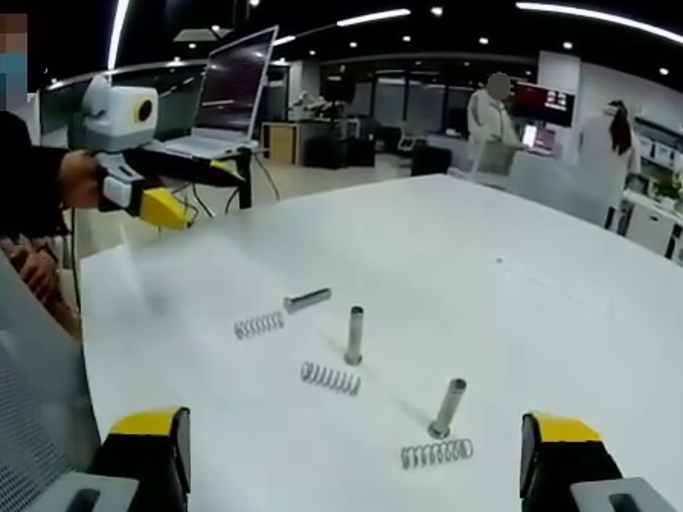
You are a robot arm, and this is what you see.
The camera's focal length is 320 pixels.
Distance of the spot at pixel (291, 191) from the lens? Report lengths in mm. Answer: approx. 3755 mm
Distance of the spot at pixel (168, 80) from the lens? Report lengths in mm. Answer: approx. 4709 mm
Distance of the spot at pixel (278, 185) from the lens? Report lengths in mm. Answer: approx. 4013 mm
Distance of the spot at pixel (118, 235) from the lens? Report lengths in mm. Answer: approx. 2419 mm
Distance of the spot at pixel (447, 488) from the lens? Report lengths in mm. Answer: approx. 172 mm
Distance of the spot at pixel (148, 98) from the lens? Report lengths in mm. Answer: approx. 255 mm
